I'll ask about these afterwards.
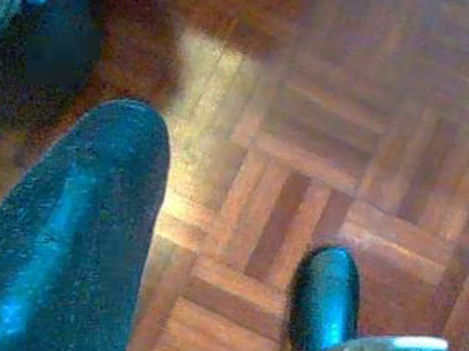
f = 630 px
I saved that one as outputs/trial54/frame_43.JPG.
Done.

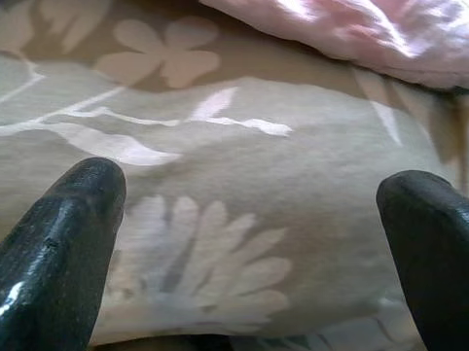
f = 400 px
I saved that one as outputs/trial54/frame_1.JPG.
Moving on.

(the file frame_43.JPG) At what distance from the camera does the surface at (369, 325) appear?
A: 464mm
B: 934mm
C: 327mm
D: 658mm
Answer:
D
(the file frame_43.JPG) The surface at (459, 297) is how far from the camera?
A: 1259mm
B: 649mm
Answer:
B
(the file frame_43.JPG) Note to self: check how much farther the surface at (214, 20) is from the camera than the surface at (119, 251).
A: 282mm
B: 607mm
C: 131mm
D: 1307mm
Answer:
B
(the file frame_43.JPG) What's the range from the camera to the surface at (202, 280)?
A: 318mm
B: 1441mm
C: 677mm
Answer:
C
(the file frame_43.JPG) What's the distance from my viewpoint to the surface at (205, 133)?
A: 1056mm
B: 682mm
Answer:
B
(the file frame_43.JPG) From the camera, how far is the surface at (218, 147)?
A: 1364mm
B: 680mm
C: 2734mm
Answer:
B
